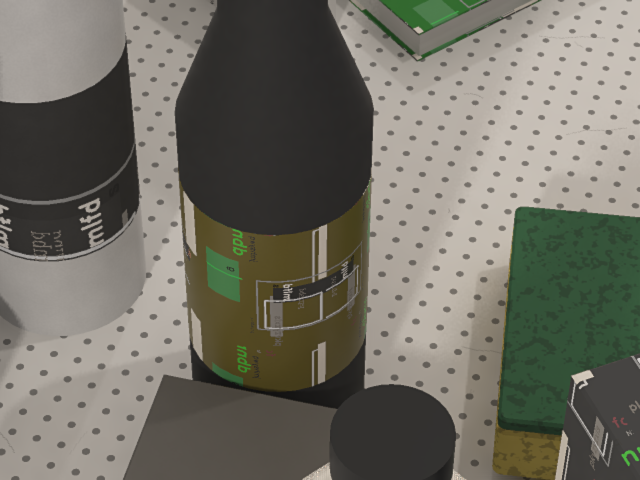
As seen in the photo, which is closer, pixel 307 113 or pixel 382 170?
pixel 307 113

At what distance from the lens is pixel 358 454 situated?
0.468m

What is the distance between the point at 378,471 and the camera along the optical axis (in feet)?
1.526

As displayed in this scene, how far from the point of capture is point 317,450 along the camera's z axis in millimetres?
628

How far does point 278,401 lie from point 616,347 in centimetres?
12.0

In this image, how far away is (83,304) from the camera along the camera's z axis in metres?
0.708

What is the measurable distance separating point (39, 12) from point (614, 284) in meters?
0.223

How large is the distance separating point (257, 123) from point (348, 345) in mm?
109

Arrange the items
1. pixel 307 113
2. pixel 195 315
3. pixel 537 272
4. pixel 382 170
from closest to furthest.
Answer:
pixel 307 113, pixel 195 315, pixel 537 272, pixel 382 170

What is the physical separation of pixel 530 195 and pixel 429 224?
4.3 centimetres

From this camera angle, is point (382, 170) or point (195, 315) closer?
point (195, 315)

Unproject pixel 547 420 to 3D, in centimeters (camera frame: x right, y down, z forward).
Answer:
(7.5, 5.9, 65.3)

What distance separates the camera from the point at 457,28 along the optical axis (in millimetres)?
824

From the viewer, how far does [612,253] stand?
0.704 metres

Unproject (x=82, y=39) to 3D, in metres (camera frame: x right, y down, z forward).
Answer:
(-0.074, -0.063, 0.624)

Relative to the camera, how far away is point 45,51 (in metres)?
0.619

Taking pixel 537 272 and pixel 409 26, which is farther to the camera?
pixel 409 26

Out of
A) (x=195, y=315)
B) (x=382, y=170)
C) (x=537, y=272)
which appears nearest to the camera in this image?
(x=195, y=315)

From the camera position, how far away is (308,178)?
0.580 meters

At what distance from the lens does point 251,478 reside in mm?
621

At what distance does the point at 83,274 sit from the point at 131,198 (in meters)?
0.032

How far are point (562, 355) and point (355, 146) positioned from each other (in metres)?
0.130

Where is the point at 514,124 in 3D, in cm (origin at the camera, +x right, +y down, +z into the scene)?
(7.8, -4.6, 79.4)
